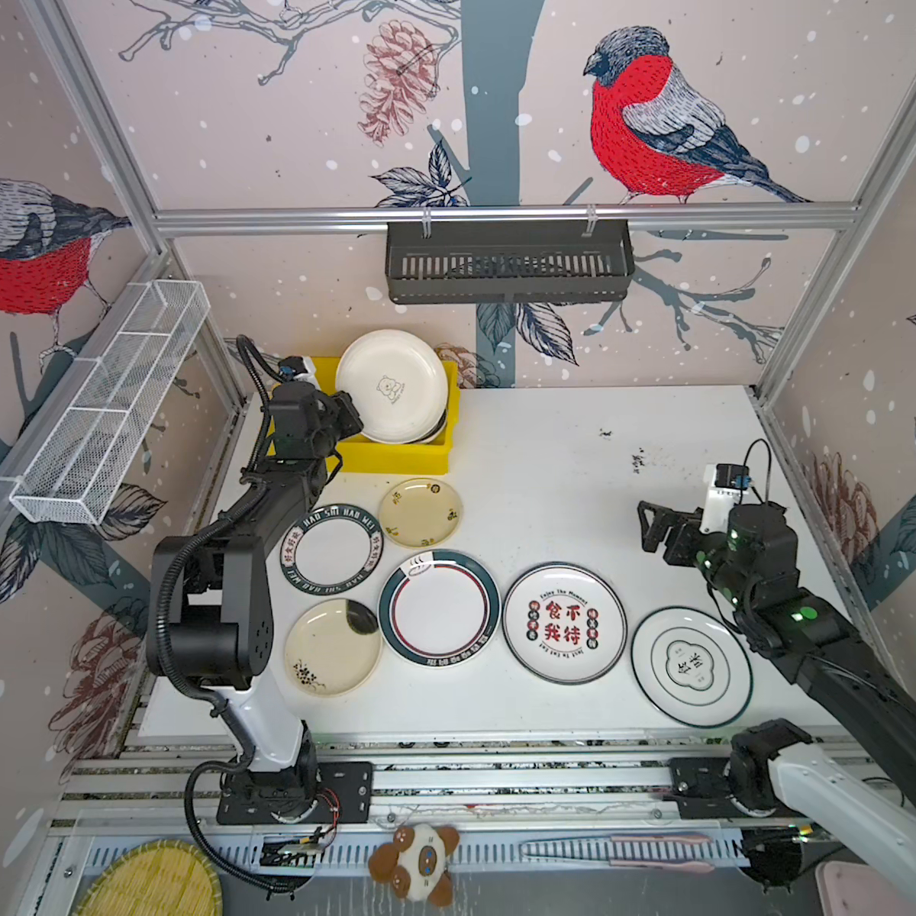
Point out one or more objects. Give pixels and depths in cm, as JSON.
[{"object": "black hanging basket", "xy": [511, 262], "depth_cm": 108.6}, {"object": "white wire mesh basket", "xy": [120, 385], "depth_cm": 82.7}]
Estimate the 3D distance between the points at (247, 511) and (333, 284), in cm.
63.8
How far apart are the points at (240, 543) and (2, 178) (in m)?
0.583
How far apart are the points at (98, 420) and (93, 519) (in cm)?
18.6
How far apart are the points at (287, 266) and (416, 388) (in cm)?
34.5
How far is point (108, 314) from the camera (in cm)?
86.8
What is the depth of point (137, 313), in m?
0.886
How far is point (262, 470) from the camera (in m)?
0.695
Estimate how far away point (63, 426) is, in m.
0.714
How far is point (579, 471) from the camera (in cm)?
111.3
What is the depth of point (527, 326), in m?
1.179
